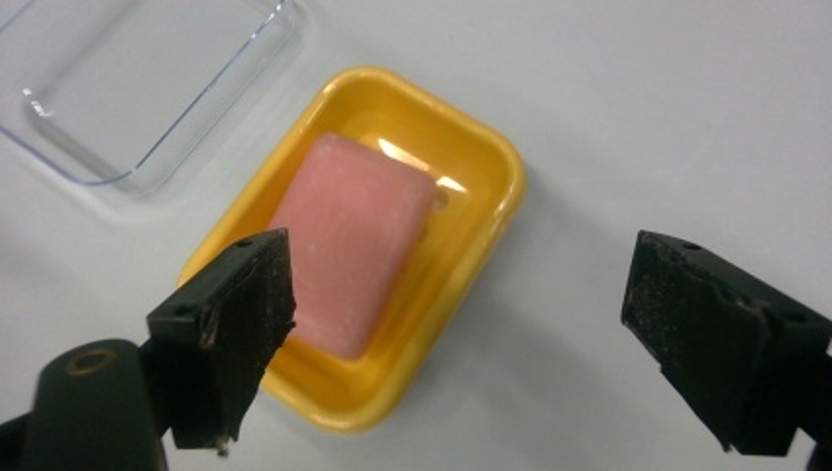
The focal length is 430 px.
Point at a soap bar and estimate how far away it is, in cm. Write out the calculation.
Position in the image: (354, 210)
Opposite edges: (294, 334), (380, 153)
Size in the image = sqrt((380 - 294)**2 + (334 - 153)**2) = 200 px
Physical size ~ 7.4 cm
Distance = focal length * physical size / size in the image = 430 * 7.4 / 200 = 15.9 cm
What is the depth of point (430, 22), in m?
0.226
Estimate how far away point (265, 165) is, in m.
0.169
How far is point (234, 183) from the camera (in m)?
0.204
